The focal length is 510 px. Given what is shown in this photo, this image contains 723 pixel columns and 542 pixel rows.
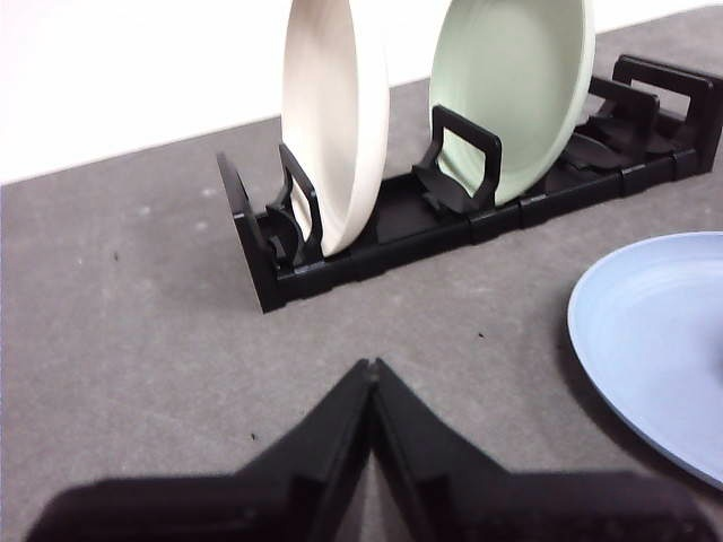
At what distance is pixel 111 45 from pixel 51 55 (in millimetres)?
66

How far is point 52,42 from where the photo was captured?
580mm

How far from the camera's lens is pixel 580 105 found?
0.32 meters

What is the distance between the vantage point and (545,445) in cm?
24.9

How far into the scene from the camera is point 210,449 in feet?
0.89

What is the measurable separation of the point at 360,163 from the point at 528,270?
0.15 metres

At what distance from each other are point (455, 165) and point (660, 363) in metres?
0.25

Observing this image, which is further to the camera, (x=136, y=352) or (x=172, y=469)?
(x=136, y=352)

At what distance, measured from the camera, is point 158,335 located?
1.161 ft

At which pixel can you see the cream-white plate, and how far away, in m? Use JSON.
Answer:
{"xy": [331, 107], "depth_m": 0.400}

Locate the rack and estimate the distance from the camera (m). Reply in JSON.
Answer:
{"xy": [373, 230], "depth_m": 0.363}

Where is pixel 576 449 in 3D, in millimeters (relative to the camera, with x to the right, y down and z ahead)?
(98, 85, 245)

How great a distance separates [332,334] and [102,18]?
1.649 ft

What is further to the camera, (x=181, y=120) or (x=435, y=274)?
(x=181, y=120)

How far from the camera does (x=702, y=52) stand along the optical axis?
70.7 cm

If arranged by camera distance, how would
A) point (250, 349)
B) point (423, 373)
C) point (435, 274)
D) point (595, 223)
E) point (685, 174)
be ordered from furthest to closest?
point (685, 174)
point (595, 223)
point (435, 274)
point (250, 349)
point (423, 373)

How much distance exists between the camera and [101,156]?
66.2 centimetres

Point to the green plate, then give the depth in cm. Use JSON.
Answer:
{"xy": [514, 85], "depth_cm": 40.7}

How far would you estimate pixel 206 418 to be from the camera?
289mm

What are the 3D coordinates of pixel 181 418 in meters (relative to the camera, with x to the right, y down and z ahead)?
(-0.106, 0.083, 0.291)
